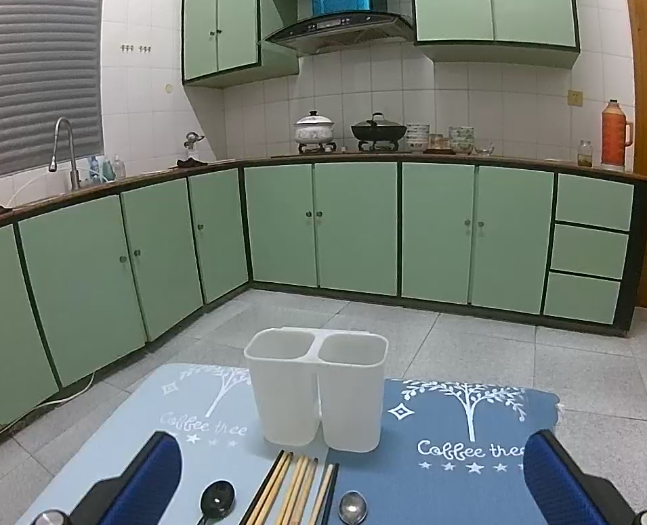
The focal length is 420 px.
Question: Quick sanity check: the black spoon seen at <217, 500> more than 0.68 m out from the camera?
Answer: no

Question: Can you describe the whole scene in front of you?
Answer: I'm in a kitchen with green cabinets, white wall tiles and a grey tiled floor. In front of me is a surface covered with a blue mat, holding a white two-compartment container, several chopsticks and some spoons. Behind it, a long counter runs around the corner with a faucet, two pots, some glassware and an orange-red flask on it.

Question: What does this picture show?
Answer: It shows a white two-compartment container, chopsticks and spoons on a blue mat printed with trees, with a green-cabinet kitchen behind.

Question: Say the depth of the white two-compartment holder seen at <318, 390>. Roughly is fine.
Answer: approximately 0.4 m

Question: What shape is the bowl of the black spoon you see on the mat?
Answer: Rounded, roughly oval

